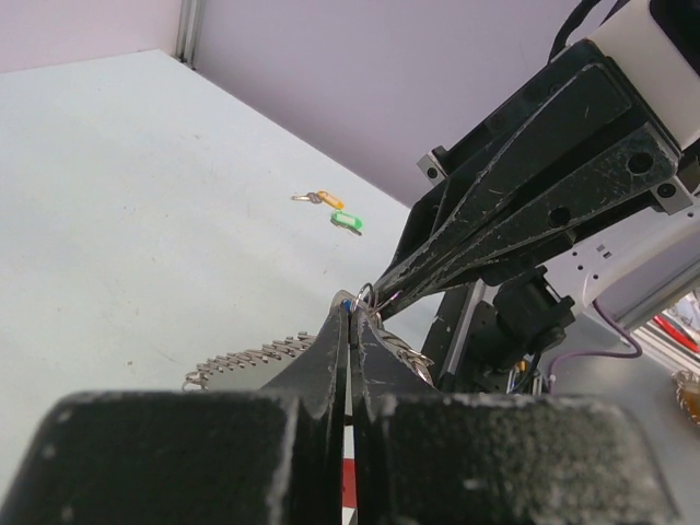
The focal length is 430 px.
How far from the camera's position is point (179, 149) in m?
0.64

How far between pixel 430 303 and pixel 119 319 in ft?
1.34

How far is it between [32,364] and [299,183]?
1.478 feet

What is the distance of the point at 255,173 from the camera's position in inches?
26.69

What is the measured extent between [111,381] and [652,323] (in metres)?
0.94

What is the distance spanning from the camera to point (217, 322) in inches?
18.25

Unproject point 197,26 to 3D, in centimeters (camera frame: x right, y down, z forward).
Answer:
(-31.7, -48.4, 85.8)

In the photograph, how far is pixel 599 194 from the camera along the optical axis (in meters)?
0.17

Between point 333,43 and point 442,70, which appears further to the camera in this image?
point 333,43

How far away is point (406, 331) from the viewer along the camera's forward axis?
577 millimetres

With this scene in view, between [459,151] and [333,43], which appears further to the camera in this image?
[333,43]

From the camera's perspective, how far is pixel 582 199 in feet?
0.56

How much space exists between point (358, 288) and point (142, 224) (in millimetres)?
284

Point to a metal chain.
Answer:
[248,353]

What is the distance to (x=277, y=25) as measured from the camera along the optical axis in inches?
31.18

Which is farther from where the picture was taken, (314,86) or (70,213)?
(314,86)

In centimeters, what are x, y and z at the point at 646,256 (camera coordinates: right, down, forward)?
(31.8, -1.0, 45.9)

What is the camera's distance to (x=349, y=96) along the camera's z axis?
2.636 feet
